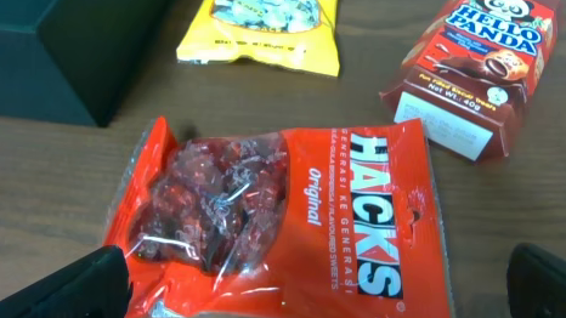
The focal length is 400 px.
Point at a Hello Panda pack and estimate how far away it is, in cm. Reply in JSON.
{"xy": [479, 55], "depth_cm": 23.6}
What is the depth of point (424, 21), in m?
0.314
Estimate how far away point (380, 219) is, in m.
0.192
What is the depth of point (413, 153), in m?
0.214
